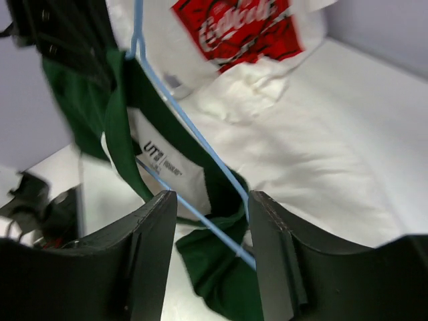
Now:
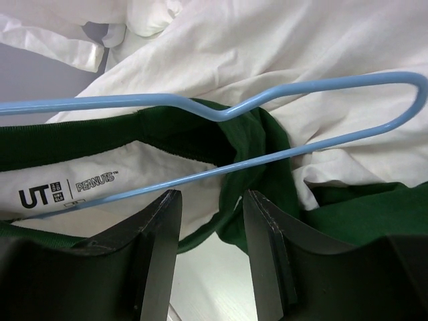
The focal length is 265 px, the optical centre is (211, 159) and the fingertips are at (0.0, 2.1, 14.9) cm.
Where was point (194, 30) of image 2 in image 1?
[248, 138]
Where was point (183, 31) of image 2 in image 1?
[238, 133]
